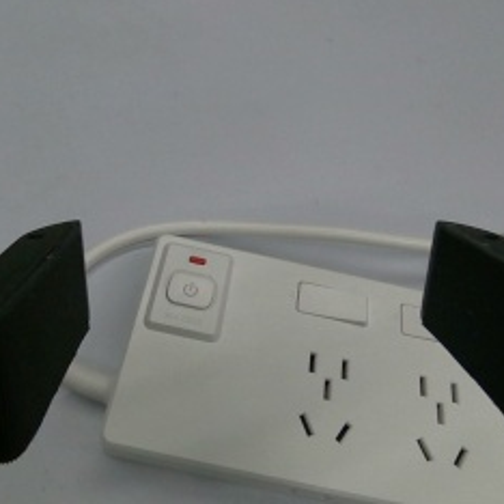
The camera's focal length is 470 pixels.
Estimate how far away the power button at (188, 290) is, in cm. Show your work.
Actual span ≈ 1.7 cm
Edge pixels: (169, 286), (211, 295)
Span in pixels = √((211 - 169)² + (295 - 286)²) = 43 px
Distance from the camera = focal length × actual span / span in pixels = 470 × 1.7 / 43 = 18.6 cm
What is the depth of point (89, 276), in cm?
21.2
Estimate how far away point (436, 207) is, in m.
0.26
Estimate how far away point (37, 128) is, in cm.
24.9
